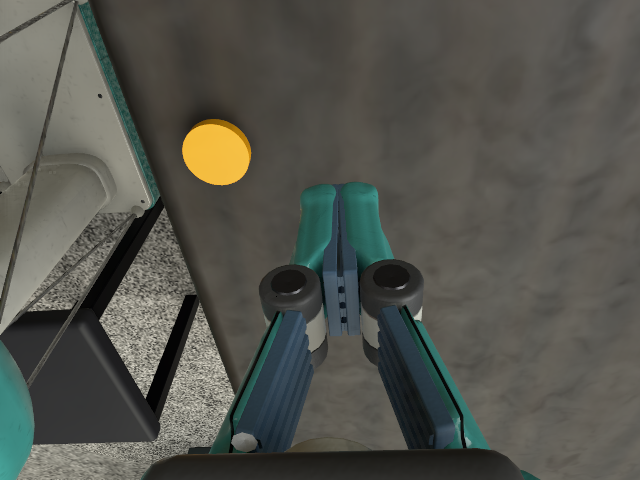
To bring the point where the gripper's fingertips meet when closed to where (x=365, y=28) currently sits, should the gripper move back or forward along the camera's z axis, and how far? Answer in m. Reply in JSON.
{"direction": "forward", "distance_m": 0.089}

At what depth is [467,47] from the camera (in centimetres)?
23.0

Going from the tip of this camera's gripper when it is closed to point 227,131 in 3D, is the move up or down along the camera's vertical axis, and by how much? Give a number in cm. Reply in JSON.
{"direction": "up", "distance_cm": 6.2}

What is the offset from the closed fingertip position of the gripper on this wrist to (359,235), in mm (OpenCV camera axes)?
(4, -1, -21)

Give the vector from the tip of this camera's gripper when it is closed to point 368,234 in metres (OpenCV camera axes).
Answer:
(0.006, -0.001, -0.020)

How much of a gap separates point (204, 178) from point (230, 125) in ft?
0.126

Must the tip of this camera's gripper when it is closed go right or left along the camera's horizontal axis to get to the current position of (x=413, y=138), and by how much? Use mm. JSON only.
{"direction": "right", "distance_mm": 50}

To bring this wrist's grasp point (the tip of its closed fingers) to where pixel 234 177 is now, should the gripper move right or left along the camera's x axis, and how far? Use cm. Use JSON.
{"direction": "left", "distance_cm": 6.0}

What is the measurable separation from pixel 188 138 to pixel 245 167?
0.121 ft

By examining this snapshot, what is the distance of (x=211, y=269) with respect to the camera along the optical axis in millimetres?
329

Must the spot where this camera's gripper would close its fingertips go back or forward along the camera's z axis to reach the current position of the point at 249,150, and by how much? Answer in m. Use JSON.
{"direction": "forward", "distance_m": 0.125}

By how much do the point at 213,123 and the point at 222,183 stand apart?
0.127 feet

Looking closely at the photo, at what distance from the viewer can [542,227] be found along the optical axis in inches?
11.75

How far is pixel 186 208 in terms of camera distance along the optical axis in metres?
0.296

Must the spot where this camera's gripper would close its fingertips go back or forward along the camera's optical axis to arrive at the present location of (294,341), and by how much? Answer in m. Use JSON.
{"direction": "back", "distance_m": 0.045}

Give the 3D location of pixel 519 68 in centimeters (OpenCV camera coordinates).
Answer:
(10.9, -9.4, 23.5)

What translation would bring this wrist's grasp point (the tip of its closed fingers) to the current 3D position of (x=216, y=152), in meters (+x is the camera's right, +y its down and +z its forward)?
(-0.069, -0.052, 0.122)

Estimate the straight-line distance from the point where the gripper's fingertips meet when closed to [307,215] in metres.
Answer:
0.015

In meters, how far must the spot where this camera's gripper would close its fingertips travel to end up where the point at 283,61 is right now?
0.142

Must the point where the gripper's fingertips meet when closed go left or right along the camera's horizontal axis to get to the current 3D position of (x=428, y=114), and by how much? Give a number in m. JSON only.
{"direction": "right", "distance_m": 0.057}
